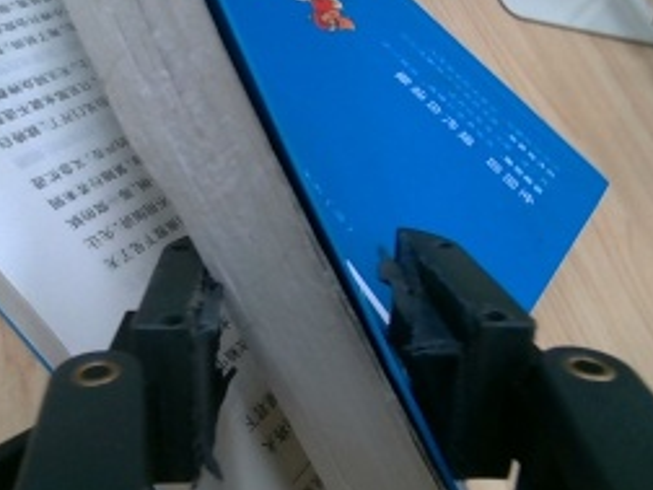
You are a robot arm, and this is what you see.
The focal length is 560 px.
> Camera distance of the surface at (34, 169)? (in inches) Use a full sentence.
The estimated depth of the surface at (34, 169) from the camera is 5.2 in.
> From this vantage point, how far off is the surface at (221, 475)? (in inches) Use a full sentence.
As far as I can tell, the surface at (221, 475) is 4.5 in from the camera.
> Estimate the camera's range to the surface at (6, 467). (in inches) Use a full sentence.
From the lens, the surface at (6, 467) is about 2.4 in away.
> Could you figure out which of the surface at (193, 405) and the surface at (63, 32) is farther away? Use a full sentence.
Of the surface at (193, 405) and the surface at (63, 32), the more remote from the camera is the surface at (63, 32).
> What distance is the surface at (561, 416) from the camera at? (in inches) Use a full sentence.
The distance from the camera to the surface at (561, 416) comes out to 2.6 in.
